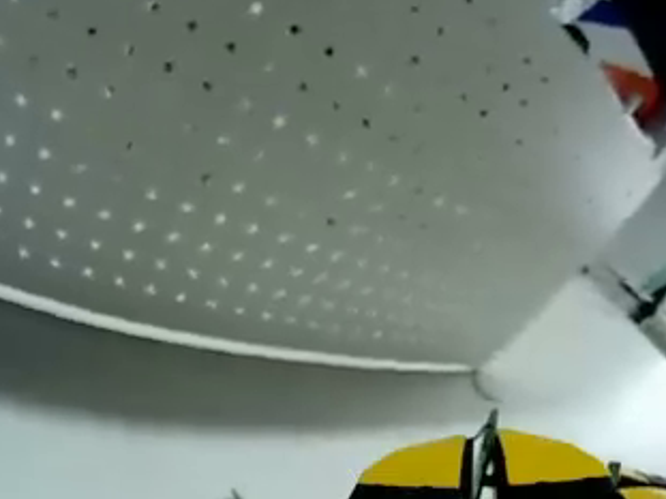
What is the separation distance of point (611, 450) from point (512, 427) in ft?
0.851

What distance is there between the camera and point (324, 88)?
26.2 centimetres

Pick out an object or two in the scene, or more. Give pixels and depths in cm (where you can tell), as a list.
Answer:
- desk (39,448)
- perforated mounting plate (232,63): 23.4 cm

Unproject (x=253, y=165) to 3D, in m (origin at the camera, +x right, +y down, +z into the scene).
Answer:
(-0.052, -0.051, 0.283)

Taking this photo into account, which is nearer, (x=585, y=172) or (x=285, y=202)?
(x=285, y=202)

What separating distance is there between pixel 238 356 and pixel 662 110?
4.830 m

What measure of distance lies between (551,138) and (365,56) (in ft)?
0.630

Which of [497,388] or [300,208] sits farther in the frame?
[497,388]

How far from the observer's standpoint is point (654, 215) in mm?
4061

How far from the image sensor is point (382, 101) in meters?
0.279

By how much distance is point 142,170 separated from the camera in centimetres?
25.9

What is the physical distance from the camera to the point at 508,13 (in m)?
0.254

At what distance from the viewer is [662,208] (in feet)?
13.147

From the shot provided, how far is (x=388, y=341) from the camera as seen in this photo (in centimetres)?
47.1

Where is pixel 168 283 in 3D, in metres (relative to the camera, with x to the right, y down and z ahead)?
(-0.124, 0.026, 0.323)

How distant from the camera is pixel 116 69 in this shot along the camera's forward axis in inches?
8.42

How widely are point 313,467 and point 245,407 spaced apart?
0.234ft
